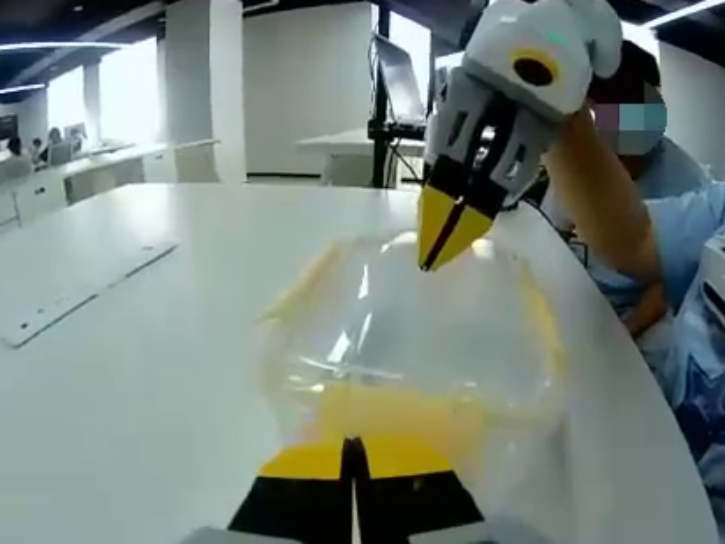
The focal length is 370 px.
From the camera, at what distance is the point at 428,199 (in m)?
0.218

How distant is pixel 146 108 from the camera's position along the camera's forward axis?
4.478 metres

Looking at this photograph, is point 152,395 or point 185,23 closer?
point 152,395

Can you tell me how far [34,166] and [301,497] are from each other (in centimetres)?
515.6

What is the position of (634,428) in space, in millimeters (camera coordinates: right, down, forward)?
(187, 108, 186)

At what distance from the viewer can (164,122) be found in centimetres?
413.3

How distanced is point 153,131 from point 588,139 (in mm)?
5735

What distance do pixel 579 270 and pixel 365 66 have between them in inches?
187.80

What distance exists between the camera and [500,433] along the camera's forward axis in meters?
0.201

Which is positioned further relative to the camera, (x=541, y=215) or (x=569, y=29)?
(x=541, y=215)

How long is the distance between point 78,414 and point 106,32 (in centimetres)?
627.3

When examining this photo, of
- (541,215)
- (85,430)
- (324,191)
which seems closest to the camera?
(85,430)

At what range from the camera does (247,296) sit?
362 millimetres

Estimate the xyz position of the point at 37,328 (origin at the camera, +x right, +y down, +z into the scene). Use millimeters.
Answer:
(-337, 62, 273)

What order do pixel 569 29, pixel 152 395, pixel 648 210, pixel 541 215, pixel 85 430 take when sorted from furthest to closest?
1. pixel 541 215
2. pixel 648 210
3. pixel 152 395
4. pixel 85 430
5. pixel 569 29

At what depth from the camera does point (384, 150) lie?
1.017m

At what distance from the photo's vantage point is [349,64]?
14.371 ft

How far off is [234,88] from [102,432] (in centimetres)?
492.4

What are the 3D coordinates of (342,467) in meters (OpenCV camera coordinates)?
(-0.005, 0.050, 0.086)

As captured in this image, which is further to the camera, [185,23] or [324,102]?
[324,102]

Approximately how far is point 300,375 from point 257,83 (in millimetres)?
5434

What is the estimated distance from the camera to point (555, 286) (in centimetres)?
38.7

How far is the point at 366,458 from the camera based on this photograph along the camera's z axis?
9.2 centimetres
